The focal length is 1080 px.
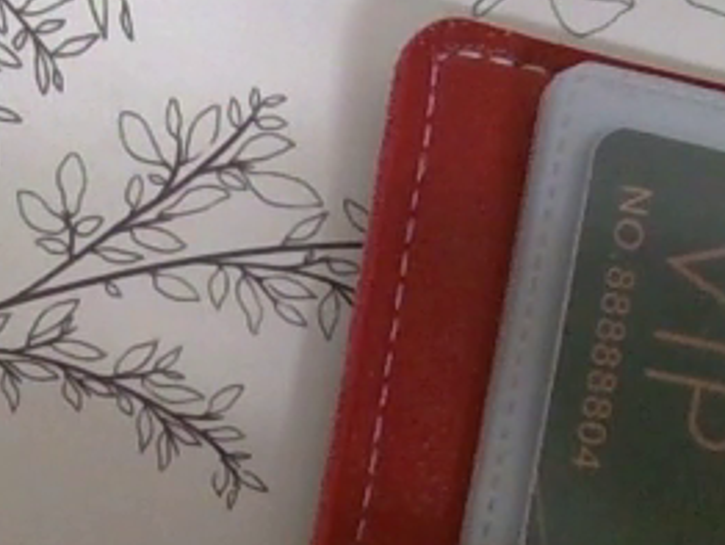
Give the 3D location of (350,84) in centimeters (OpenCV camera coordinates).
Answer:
(-0.2, -1.8, 10.6)

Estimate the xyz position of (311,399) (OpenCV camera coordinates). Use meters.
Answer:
(-0.005, 0.012, 0.101)

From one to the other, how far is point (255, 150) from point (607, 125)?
1.24 inches

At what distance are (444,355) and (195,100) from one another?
0.03 meters

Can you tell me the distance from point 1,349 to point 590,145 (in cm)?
5.6

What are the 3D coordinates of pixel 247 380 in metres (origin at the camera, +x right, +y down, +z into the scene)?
(-0.011, 0.010, 0.100)

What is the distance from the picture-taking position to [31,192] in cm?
9.8

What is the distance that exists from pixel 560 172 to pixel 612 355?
0.02 m

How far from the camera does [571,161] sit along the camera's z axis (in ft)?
0.32

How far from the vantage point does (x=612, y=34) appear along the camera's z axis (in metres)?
0.11

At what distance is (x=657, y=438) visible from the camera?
0.317ft

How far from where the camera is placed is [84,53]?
0.10 m

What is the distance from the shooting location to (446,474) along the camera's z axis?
9.6 centimetres

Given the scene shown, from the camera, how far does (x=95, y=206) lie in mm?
99

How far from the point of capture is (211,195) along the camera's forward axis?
0.335ft

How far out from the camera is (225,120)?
0.10 m

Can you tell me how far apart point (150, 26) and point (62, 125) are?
1.3 centimetres
